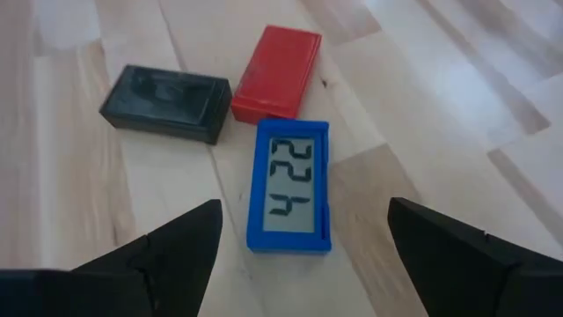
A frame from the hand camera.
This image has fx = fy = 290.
Distance from the claw tips to the red block at 277,72 is estimated at 85 mm.
For the TCP to aim directly at the black block at 165,102, the required in-plane correction is 72 mm to the left and 33 mm up.
The distance from the fingertips to the blue clock at 290,187 is 24 mm.
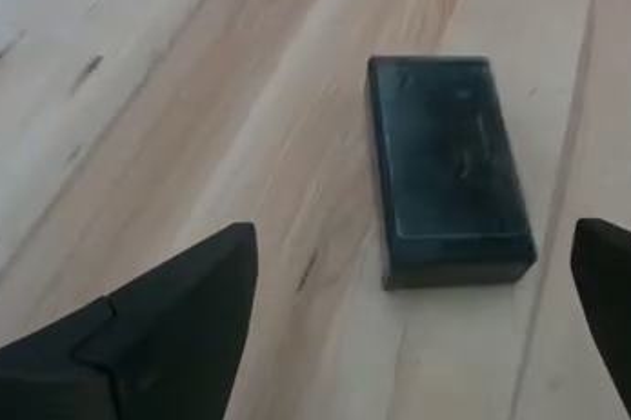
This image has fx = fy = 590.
Distance from the claw tips to the small flat black rectangular block at 448,168 is estimated at 41 mm.
